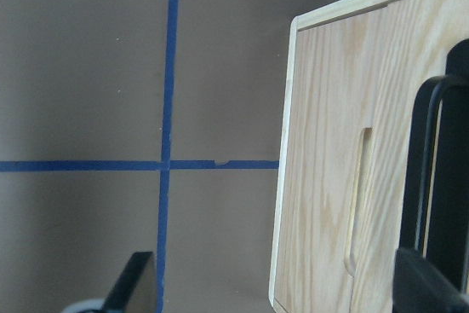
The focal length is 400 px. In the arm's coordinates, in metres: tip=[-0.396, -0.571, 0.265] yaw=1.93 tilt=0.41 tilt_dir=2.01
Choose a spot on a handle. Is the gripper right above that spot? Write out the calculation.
Handle: pixel (446, 193)
Spot straight below the gripper: (155, 161)
Offset right in the image ≈ 0.125 m
Offset up in the image ≈ 0.008 m (measured in the arm's xy plane; from this camera angle, the point appears below the landing spot)
Image right, in the arm's axes = (cos(yaw), sin(yaw)) = (cos(1.93), sin(1.93)) = (-0.352, 0.936)
Image up, in the arm's axes = (-sin(yaw), cos(yaw)) = (-0.936, -0.352)
Move = offset right × image right + offset up × image up = 0.125 × (-0.352, 0.936) + 0.008 × (-0.936, -0.352) = (-0.051, 0.114) m
Goal = tip + move = (-0.396, -0.571) + (-0.051, 0.114) = (-0.447, -0.457) m
Distance to move = √((-0.051)² + 0.114²) = 0.125 m
Lined up (within 0.02 m)? 0.125 ≥ 0.02, so no
